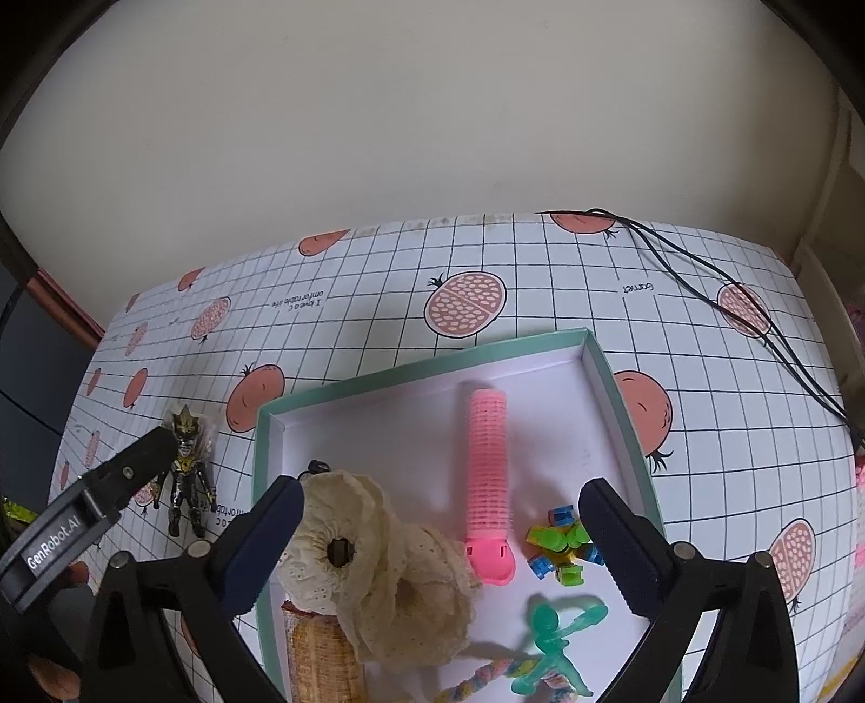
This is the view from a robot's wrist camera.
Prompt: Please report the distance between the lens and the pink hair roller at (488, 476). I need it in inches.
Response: Looks like 6.4 in.

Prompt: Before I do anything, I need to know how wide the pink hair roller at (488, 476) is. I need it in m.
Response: 0.022 m, roughly.

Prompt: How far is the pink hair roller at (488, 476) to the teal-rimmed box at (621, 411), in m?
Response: It comes to 0.081 m.

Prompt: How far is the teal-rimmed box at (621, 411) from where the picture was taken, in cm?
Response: That's 16.3 cm.

